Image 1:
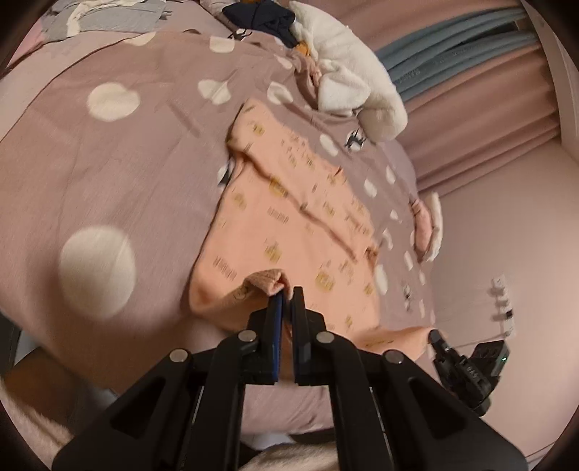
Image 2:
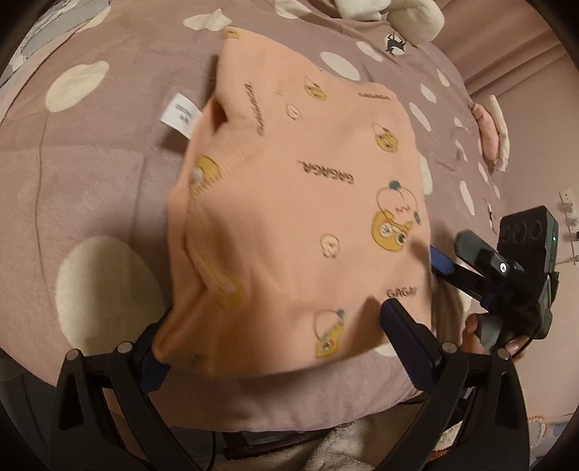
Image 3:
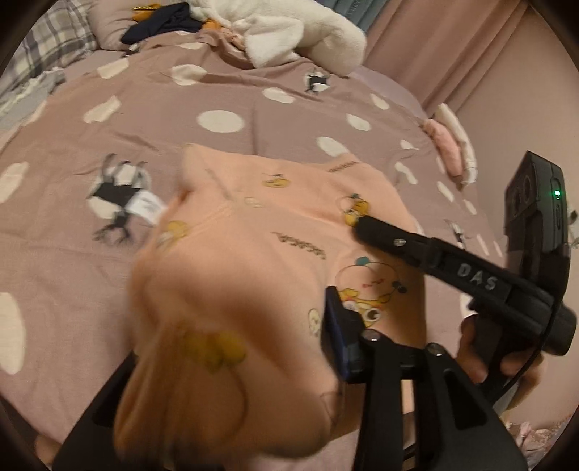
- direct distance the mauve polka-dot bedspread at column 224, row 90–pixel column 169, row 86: 0.103 m
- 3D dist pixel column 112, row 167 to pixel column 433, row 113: 1.755 m
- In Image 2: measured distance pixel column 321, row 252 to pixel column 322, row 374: 0.078 m
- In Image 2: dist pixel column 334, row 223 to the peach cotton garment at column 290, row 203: 0.026 m
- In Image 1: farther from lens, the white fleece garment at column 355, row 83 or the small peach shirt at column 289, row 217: the white fleece garment
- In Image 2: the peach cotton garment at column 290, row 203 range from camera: 0.100 m
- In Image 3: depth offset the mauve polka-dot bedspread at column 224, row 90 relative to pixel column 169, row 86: 0.052 m
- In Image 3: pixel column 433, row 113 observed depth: 1.154 m
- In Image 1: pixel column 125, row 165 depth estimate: 0.148 m
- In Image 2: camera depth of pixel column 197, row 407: 0.082 m
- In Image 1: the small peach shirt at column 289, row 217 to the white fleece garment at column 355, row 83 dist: 0.511 m
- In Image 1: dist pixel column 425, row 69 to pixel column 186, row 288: 1.547 m
